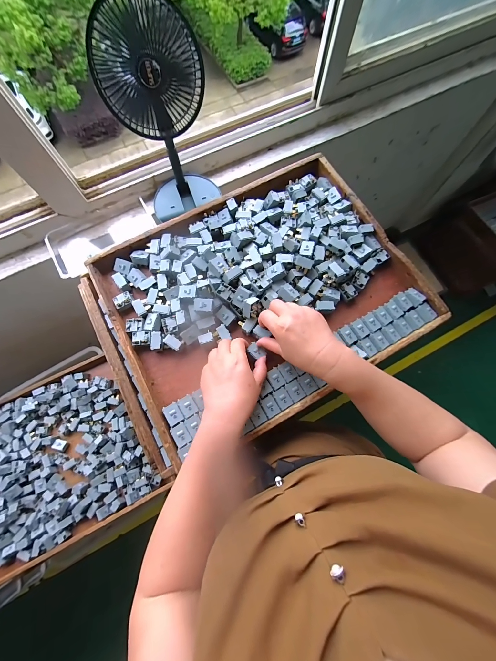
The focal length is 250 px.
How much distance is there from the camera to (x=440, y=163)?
1144mm

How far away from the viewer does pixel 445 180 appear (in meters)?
1.21

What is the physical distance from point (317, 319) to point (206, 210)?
0.29m

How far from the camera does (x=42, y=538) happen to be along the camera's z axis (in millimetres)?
592

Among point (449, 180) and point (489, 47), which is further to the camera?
point (449, 180)

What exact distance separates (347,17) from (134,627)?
987 mm

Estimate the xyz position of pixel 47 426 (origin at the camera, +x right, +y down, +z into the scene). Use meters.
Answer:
(-0.548, 0.262, 0.689)

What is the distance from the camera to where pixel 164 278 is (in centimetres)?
43.9

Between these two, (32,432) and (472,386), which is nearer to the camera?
(32,432)

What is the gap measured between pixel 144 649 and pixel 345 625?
8.17 inches

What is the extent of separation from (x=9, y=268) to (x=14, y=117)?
1.104 ft

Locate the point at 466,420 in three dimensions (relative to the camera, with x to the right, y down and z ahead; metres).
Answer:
(1.558, 0.641, 1.793)

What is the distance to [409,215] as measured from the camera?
58.15 inches

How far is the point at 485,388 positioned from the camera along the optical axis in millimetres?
1723

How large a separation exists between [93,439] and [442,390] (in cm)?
211.8

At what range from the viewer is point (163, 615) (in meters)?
0.26

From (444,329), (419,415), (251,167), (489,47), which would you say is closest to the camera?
(419,415)

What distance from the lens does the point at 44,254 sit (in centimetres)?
59.9

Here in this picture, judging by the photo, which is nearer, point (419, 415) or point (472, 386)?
point (419, 415)

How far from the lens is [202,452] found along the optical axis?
31.0 cm

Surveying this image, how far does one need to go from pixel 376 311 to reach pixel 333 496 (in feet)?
0.93

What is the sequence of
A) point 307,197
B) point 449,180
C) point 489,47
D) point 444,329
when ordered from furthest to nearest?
point 444,329, point 449,180, point 489,47, point 307,197

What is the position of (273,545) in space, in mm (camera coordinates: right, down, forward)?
(23, 189, 220)
